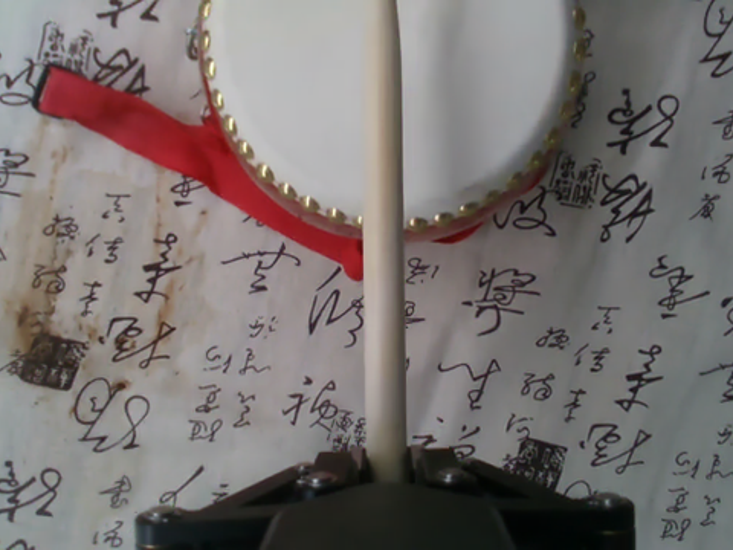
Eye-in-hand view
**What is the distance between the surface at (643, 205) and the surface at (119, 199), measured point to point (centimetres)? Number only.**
30.7

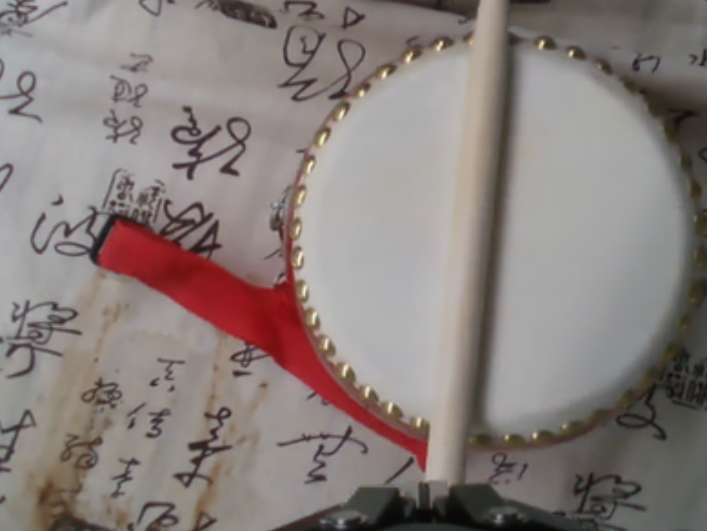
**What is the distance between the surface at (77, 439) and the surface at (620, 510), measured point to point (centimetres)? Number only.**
28.1

